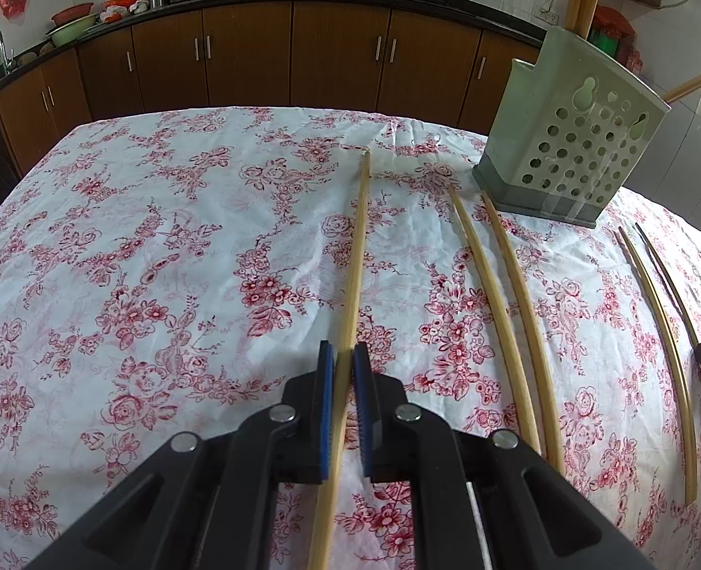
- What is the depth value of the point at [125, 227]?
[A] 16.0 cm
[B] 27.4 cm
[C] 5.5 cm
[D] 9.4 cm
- A
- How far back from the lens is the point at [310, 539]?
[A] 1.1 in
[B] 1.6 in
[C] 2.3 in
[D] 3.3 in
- D
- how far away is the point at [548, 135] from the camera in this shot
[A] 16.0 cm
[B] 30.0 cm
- A
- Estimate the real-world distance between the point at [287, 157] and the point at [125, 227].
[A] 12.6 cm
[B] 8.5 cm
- A
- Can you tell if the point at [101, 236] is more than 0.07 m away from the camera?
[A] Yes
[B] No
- A
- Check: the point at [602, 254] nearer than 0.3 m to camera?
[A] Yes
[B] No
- A
